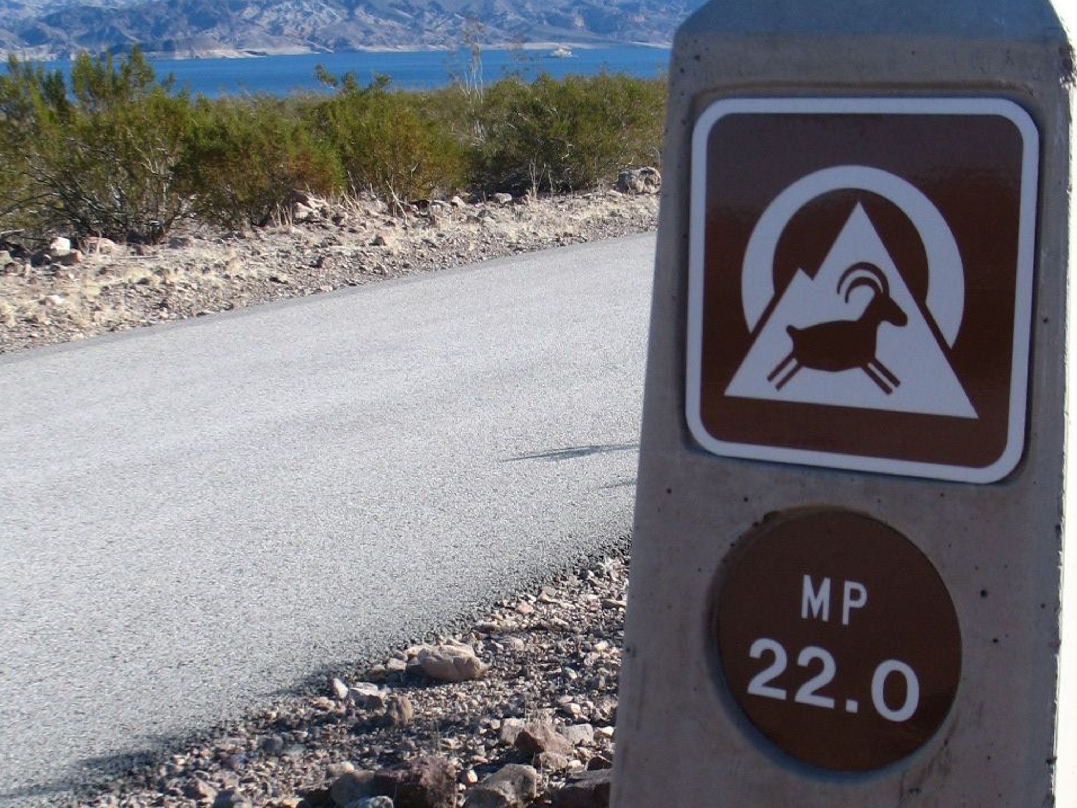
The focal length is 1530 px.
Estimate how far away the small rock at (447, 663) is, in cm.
455.5
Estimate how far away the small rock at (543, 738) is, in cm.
397.1
